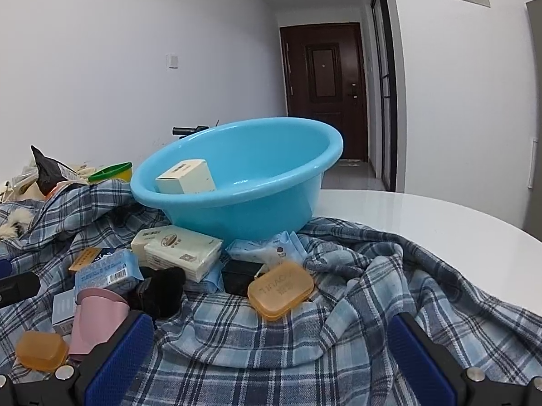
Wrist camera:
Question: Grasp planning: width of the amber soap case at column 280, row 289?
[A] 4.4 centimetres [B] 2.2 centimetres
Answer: A

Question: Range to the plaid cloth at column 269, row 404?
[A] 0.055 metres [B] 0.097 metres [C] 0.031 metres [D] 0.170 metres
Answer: D

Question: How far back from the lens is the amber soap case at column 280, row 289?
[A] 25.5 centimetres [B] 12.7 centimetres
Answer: A

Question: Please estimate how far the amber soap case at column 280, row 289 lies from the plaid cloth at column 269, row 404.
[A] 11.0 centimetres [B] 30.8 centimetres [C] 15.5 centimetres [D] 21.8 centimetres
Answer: A

